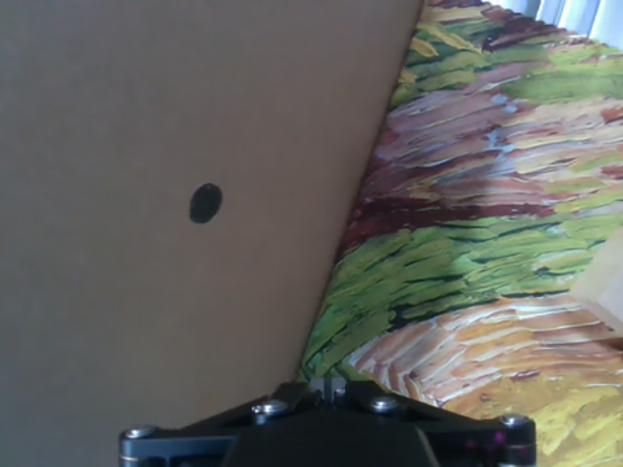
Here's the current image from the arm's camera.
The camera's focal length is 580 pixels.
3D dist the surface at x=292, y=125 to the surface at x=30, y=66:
158 mm
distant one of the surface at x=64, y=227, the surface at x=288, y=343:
the surface at x=288, y=343
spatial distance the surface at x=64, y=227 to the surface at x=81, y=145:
34 mm
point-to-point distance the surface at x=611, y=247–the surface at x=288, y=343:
228 mm
